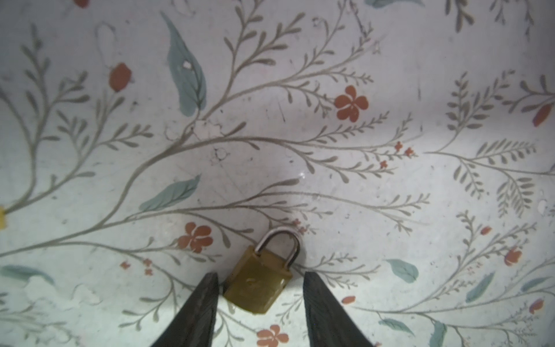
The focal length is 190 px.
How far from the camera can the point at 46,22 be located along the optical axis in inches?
2.51

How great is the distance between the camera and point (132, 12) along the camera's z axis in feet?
0.22

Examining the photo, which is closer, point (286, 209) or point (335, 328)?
point (335, 328)

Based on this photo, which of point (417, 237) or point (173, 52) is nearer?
point (173, 52)

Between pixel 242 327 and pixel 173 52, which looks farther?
pixel 242 327

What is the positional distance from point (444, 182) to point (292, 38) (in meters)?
0.10

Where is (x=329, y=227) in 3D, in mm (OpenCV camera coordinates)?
(34, 26, 97)

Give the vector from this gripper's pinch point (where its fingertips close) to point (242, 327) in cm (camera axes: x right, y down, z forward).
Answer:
(-0.9, 2.9, 1.3)

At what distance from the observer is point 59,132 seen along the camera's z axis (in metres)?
0.07

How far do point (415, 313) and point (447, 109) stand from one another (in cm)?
11.5

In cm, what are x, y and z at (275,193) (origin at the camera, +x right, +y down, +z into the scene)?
(0.6, 0.9, 8.9)

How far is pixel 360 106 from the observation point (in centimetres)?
8.4

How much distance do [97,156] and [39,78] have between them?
30 mm

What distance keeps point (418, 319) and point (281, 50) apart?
6.58 inches

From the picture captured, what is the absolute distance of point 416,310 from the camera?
0.12 meters

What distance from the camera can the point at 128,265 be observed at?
89mm

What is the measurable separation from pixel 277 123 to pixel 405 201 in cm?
7.7

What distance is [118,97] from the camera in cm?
7.2

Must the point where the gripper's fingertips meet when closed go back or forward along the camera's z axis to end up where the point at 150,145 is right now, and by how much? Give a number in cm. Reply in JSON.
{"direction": "back", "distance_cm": 1.7}

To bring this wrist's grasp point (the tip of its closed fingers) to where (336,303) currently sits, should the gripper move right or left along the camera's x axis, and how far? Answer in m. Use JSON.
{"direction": "right", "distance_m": 0.028}

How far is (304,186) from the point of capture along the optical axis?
9.0 centimetres

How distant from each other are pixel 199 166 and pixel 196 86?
1.15 inches

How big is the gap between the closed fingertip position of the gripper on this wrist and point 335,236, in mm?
44

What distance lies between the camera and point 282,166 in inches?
3.39

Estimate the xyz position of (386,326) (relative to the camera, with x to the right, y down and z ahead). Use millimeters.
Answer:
(79, 90, 121)
